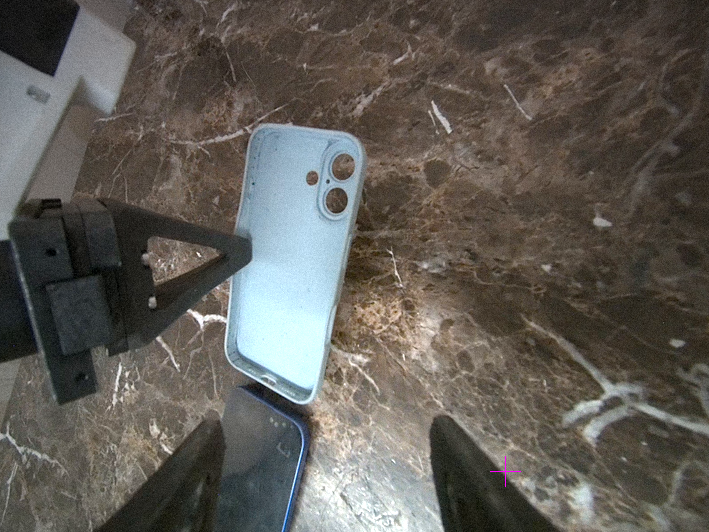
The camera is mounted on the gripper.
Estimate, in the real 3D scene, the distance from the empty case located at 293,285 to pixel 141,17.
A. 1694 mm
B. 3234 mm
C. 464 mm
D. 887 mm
C.
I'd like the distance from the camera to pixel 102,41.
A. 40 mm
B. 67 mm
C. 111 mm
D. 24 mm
C.
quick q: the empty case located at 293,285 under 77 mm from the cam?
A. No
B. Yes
A.
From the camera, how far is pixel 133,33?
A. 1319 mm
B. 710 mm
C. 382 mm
C.
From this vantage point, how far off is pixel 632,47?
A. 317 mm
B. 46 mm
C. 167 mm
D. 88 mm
C.
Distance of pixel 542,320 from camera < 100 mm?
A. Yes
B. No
B.
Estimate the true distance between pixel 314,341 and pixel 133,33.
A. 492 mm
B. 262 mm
A.
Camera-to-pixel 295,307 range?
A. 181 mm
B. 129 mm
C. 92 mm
A.
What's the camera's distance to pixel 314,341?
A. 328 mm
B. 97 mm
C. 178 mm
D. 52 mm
C.
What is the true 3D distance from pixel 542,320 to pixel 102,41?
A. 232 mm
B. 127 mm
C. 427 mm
A.
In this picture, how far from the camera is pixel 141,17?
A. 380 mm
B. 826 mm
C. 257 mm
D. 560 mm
A.
